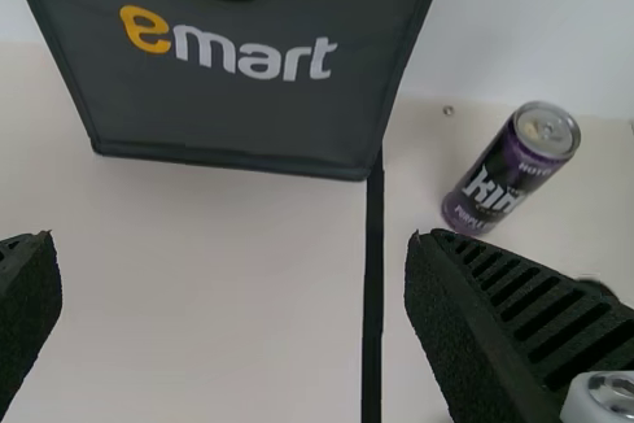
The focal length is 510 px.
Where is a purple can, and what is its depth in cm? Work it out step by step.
Location: (537, 140)
Endpoints: (488, 148), (531, 191)
Size in pixels = sqrt((531 - 488)^2 + (191 - 148)^2) = 61 px
Real size: about 5.1 cm
Distance = focal length * real size / size in pixels = 510 * 5.1 / 61 = 42.6 cm
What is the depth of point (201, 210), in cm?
51.5
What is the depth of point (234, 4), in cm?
31.2
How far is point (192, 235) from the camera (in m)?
0.503
